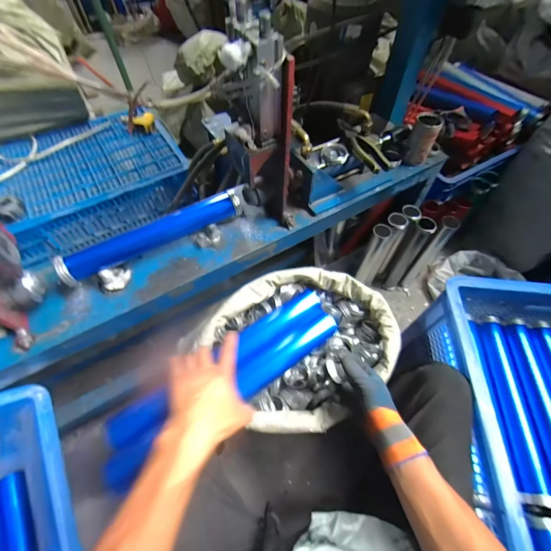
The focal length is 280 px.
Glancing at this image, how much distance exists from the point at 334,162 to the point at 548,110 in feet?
2.831

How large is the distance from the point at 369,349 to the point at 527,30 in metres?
1.288

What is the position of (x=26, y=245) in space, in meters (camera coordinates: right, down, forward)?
(-0.735, -0.089, 0.837)

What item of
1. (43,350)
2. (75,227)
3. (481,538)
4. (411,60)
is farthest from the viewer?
(75,227)

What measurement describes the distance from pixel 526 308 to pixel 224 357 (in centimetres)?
66.1

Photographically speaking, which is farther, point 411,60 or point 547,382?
point 411,60

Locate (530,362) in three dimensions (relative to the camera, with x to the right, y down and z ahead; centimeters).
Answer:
(54.9, 18.7, 60.9)

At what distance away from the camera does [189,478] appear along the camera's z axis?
301 mm

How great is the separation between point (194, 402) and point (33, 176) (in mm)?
981

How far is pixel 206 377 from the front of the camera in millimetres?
375

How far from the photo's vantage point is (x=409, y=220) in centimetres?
85.5

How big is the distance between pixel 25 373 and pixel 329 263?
885mm

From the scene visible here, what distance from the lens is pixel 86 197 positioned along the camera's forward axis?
0.849 meters

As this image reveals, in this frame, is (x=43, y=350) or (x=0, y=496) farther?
(x=0, y=496)

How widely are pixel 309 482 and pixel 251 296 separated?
58.4 cm

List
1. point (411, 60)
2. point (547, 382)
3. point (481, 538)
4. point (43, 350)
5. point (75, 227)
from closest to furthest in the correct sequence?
point (481, 538), point (43, 350), point (547, 382), point (411, 60), point (75, 227)

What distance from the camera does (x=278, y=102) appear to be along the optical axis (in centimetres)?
44.7

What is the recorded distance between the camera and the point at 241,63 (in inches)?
14.71

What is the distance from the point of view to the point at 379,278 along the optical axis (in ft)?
3.591

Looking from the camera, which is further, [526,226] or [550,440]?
[526,226]

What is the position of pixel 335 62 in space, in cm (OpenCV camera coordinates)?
(15.1, -54.0, 71.9)

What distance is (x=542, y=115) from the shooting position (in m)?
0.930

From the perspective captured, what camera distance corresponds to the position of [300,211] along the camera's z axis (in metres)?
0.673
